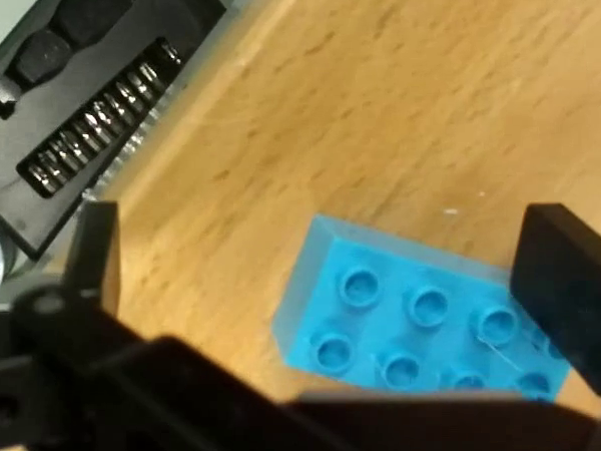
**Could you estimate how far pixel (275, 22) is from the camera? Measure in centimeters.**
Around 16 cm

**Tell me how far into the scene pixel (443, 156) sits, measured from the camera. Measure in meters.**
Around 0.18 m

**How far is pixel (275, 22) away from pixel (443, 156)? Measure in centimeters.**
Around 5 cm

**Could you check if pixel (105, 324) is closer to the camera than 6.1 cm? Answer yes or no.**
No

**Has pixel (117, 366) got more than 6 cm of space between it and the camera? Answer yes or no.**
Yes

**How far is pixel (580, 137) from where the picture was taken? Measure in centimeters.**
Around 18 cm

